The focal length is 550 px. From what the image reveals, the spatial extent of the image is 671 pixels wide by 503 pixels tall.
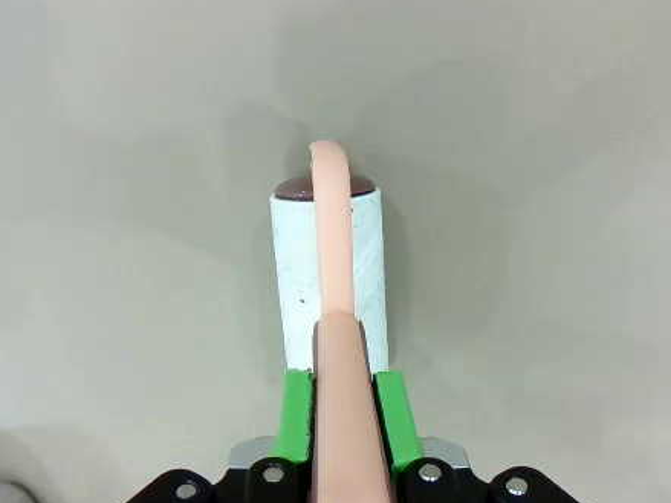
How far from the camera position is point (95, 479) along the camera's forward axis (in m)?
0.307

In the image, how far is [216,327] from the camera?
0.887ft

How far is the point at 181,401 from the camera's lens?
284 millimetres

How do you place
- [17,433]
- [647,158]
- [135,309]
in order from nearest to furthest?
1. [647,158]
2. [135,309]
3. [17,433]

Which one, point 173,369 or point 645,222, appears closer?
point 645,222

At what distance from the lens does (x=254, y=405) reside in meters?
0.283

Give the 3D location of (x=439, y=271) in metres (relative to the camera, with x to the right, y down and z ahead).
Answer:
(0.048, 0.009, 0.257)

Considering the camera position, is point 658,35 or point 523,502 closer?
point 523,502

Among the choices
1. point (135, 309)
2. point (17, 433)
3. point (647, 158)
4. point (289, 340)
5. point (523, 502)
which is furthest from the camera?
point (17, 433)

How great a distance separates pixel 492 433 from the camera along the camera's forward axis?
11.11 inches

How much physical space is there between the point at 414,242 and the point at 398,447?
0.484 ft

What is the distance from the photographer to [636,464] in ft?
0.941

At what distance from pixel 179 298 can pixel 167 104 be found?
9.4cm

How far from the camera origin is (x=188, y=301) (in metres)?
0.267

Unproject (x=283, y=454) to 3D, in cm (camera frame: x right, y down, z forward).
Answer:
(-1.1, 4.3, 11.2)

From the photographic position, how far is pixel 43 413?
0.294 metres

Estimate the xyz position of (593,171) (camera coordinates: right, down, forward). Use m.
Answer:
(0.120, -0.037, 0.239)

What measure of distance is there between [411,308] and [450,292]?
0.064 feet

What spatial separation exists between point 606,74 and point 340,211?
0.491ft

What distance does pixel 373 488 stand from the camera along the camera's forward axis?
105 mm

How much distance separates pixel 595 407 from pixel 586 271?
8.2 cm

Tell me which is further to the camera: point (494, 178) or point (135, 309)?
point (135, 309)

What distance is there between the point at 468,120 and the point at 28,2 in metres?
0.221
